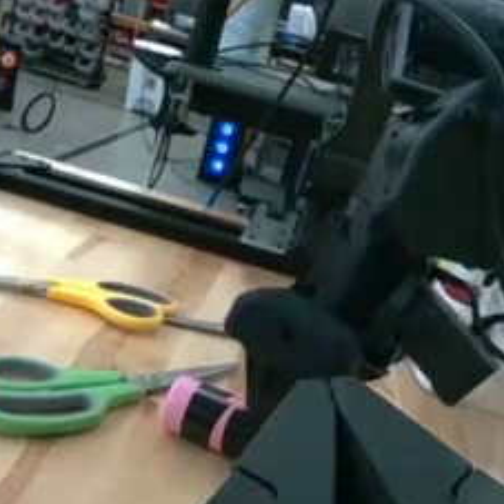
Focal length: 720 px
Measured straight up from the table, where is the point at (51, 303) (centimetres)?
0.0
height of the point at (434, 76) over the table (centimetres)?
23.2
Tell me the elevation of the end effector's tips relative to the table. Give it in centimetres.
18.9
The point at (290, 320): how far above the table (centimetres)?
11.9
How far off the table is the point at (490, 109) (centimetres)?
22.7
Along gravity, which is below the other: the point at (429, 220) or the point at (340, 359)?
point at (340, 359)
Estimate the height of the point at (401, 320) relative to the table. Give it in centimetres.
11.3
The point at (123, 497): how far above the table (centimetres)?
0.0
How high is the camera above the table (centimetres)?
24.1
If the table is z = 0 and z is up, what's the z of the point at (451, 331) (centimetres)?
11.7
